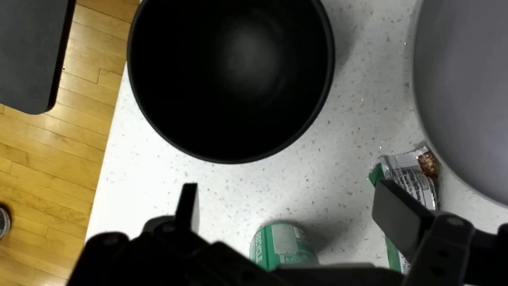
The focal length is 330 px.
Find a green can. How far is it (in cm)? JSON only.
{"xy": [283, 245], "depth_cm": 24.5}
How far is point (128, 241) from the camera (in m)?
0.11
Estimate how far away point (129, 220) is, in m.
0.30
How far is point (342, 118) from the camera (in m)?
0.25
